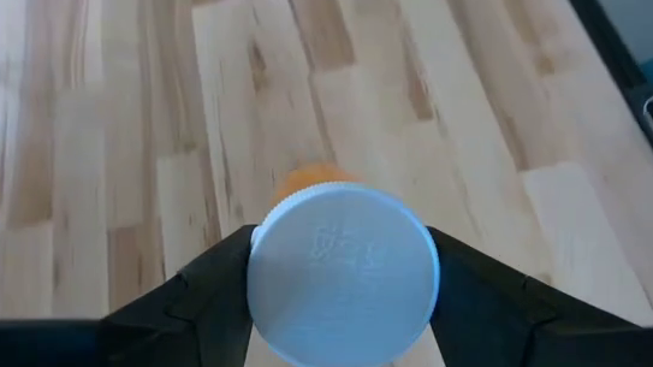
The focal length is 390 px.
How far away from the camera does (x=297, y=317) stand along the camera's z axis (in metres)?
0.092

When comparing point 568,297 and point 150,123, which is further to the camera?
point 150,123

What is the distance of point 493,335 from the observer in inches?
2.82

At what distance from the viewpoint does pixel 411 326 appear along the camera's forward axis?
0.094 m

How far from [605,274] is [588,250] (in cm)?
1.8

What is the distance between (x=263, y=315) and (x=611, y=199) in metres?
0.286

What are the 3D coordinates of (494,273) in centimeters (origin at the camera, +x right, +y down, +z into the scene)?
(3.3, 1.8, 7.7)

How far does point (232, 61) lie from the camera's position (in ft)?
1.092

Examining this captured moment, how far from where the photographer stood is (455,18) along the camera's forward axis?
0.333m

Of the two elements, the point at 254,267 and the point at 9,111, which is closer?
the point at 254,267

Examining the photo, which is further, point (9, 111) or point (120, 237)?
point (9, 111)

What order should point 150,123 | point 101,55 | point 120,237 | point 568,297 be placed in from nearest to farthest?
point 568,297, point 120,237, point 150,123, point 101,55

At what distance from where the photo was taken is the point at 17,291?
0.923ft

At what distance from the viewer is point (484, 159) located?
0.964ft

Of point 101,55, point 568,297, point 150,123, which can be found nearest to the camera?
point 568,297

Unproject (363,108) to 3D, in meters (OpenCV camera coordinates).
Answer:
(0.029, -0.060, 0.312)

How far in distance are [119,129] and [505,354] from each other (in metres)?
0.332

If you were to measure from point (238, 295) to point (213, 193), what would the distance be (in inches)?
8.92

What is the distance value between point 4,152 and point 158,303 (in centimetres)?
36.0

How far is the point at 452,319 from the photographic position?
0.086m

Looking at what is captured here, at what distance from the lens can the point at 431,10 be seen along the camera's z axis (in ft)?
1.107

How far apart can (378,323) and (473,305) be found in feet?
0.081

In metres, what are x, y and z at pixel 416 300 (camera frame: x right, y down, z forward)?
(0.021, 0.027, 0.093)
